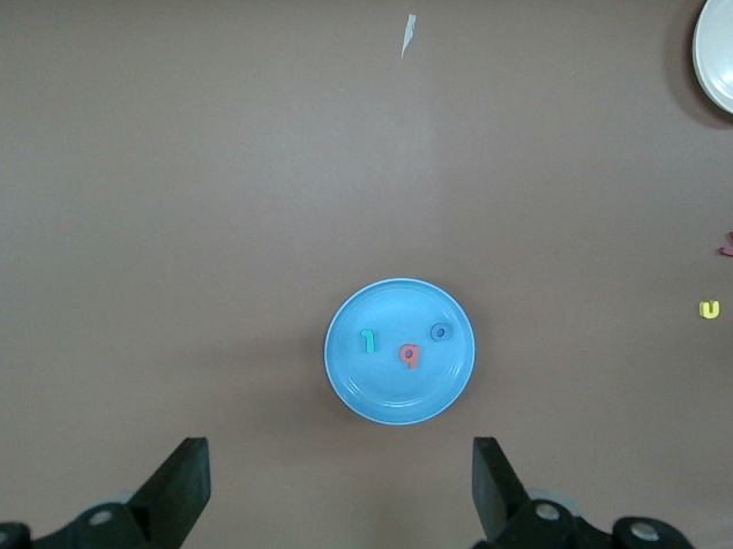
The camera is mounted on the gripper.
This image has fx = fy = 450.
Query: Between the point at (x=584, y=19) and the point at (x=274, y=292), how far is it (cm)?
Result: My estimate is 53.8 cm.
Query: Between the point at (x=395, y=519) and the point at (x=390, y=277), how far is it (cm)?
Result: My estimate is 35.0 cm.
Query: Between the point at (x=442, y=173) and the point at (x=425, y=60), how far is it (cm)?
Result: My estimate is 14.4 cm.
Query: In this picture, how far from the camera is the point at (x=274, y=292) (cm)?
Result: It's 59.3 cm away.
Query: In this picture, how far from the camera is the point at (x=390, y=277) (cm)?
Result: The point at (x=390, y=277) sits about 59.9 cm away.
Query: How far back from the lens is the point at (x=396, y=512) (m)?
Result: Somewhere near 0.634 m.
